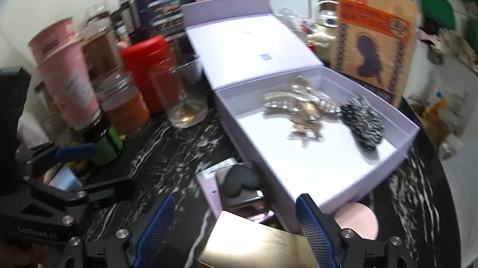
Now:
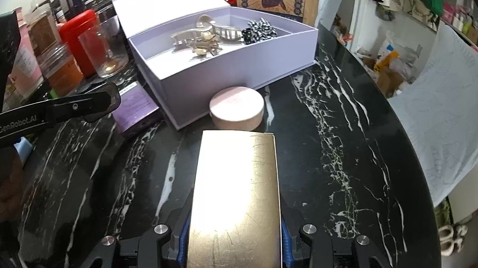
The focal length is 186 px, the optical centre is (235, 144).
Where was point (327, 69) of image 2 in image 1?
[414, 165]
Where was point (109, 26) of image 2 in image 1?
[191, 70]
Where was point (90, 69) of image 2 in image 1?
[158, 108]
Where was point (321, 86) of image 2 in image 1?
[410, 190]
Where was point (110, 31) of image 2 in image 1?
[192, 77]
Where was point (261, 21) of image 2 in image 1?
[366, 105]
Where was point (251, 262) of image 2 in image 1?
out of view
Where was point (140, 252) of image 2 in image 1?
on the gripper
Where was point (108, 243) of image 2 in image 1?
on the gripper
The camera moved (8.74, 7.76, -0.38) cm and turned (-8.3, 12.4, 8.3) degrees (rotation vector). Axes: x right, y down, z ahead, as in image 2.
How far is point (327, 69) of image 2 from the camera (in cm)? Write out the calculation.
Same point in image 1: (414, 165)
Lens distortion: too large to triangulate
Depth by eye ≈ 23.9 cm
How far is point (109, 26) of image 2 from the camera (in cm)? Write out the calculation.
Same point in image 1: (191, 70)
Lens distortion: too large to triangulate
Depth by eye ≈ 21.5 cm
